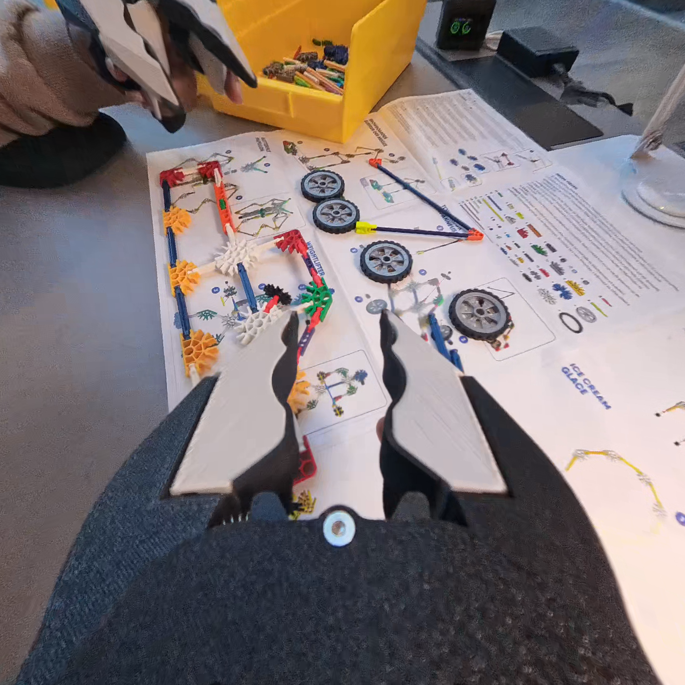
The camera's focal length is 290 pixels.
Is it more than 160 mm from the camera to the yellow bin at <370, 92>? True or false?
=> True.
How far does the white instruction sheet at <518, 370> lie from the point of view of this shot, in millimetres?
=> 206 mm.
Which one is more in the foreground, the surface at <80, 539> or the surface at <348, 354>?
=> The surface at <80, 539>.
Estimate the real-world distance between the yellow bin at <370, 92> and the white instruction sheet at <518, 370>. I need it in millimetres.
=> 362 mm.
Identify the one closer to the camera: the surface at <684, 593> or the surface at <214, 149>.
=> The surface at <684, 593>.
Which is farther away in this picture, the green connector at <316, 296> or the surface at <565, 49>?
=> The surface at <565, 49>.
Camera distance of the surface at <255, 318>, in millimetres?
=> 215 mm.
